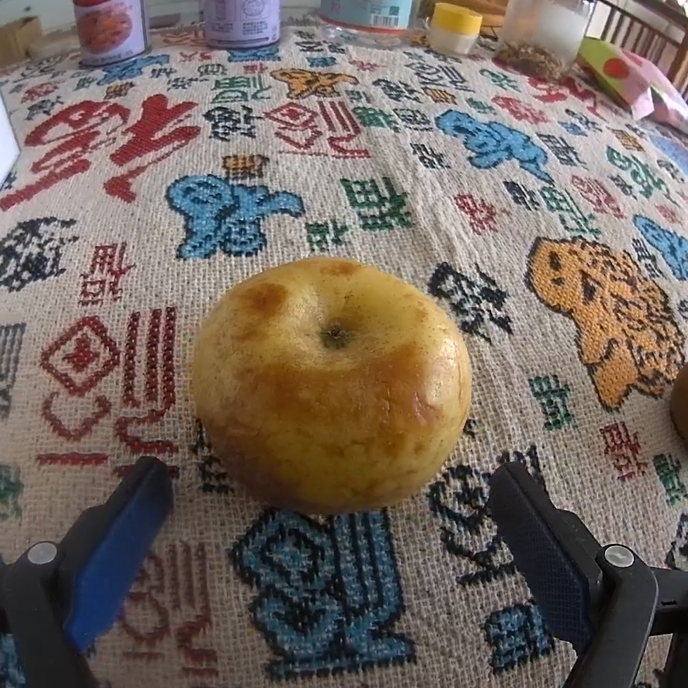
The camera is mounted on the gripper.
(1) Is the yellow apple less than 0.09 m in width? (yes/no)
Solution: Yes
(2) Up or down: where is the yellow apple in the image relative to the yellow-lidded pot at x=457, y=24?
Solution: Down
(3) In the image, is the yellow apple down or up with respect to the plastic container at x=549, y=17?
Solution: Down
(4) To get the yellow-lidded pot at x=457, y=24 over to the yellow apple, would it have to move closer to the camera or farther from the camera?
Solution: Closer
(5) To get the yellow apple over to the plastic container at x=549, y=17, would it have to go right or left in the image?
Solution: Right
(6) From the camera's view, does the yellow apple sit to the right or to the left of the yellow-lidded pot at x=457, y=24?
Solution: Left
